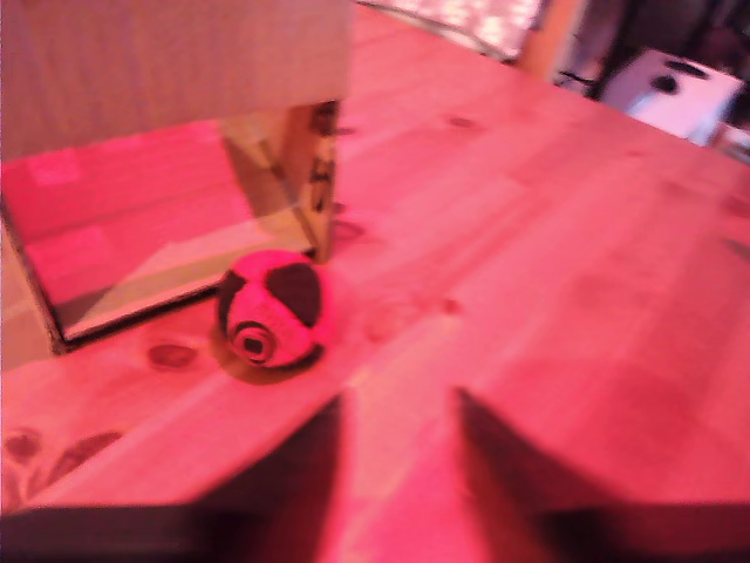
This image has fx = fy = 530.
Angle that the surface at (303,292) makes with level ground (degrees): 27
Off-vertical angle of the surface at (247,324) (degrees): 34
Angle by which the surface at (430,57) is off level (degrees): 0
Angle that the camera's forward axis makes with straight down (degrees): 47
